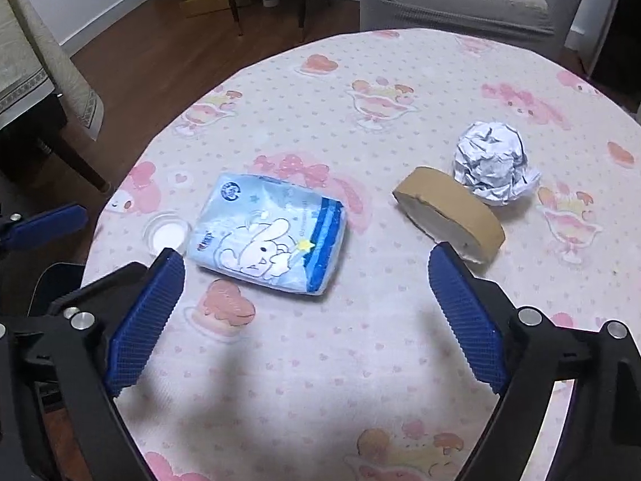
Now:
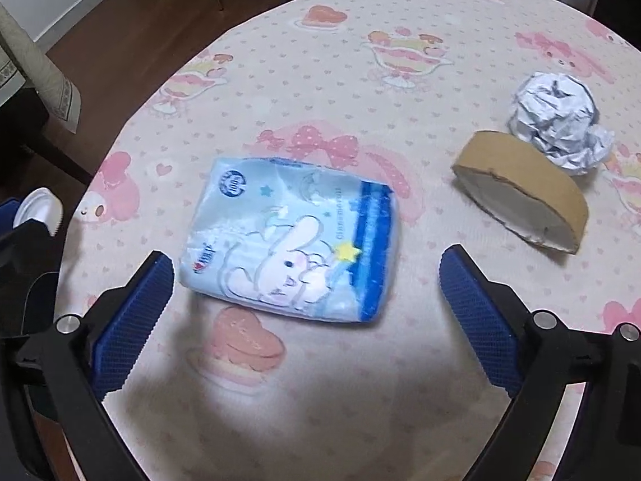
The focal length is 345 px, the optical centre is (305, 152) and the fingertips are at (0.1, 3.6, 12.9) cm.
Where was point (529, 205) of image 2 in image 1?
[449, 225]
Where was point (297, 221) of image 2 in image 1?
[273, 221]
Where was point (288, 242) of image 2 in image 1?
[265, 235]
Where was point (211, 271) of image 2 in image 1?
[209, 250]
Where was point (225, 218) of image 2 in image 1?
[223, 215]
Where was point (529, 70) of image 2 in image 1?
[480, 118]
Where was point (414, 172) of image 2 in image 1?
[368, 195]
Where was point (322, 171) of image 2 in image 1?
[295, 188]
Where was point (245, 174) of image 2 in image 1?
[240, 185]
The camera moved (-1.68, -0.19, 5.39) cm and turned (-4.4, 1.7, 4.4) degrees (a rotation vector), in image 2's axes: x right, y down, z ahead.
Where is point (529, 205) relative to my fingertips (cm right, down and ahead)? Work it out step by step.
In image 1: (449, 225)
Lens distortion: too large to triangulate
Depth ≈ 11.0 cm
Right of the camera ≈ 8.5 cm
Down from the camera ≈ 2.0 cm
Offset = (right, down, depth) - fingertips = (8.5, 2.0, 11.0) - (0.1, 3.6, 12.9) = (8.4, -1.6, -1.9) cm
Would the fingertips close on that exact spot? no
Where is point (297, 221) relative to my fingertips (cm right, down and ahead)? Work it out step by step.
In image 1: (273, 221)
Lens distortion: small
Corrected for the turn = (273, 221) rotated by (4.4, -1.7, -4.4) degrees = (267, 197)
Disparity in x = 267 - 297 = -30 px
Pixels from centre = 267 - 305 = -38 px
Depth = (focal length × move right - pixels from centre × move ahead) / disparity = (345 × (-1.68) - (-38) × 5.39) / (-30) = (-579.6 - (-204.82)) / (-30) = -374.78 / (-30) = 12.5 cm
Right of the camera = (x - centre x) × depth / focal length = (297 - 305) × 12.5 / 345 = -0.3 cm
Down from the camera = (y - centre y) × depth / focal length = (221 - 152) × 12.5 / 345 = 2.5 cm
Offset = (right, down, depth) - fingertips = (-0.3, 2.5, 12.5) - (0.1, 3.6, 12.9) = (-0.4, -1.1, -0.4) cm
Would the fingertips close on that exact spot? maybe
